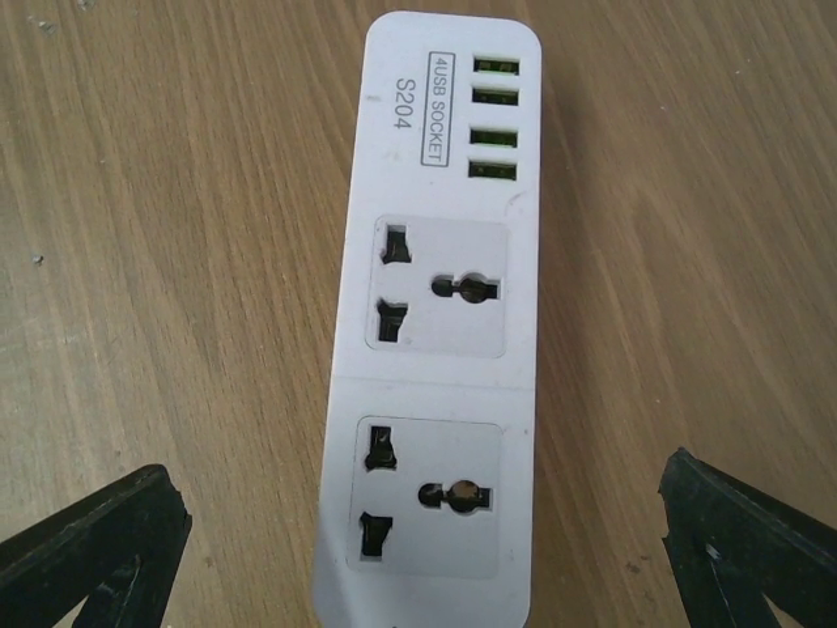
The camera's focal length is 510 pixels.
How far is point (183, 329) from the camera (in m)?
0.152
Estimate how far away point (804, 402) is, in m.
0.153
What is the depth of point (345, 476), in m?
0.116
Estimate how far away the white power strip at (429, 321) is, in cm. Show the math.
Real size ~ 4.8 cm
Opposite edges: (338, 319), (535, 324)
Size in the image = sqrt((535 - 338)**2 + (324 - 319)**2) = 197 px
Distance = focal length * real size / size in the image = 510 * 4.8 / 197 = 12.4 cm
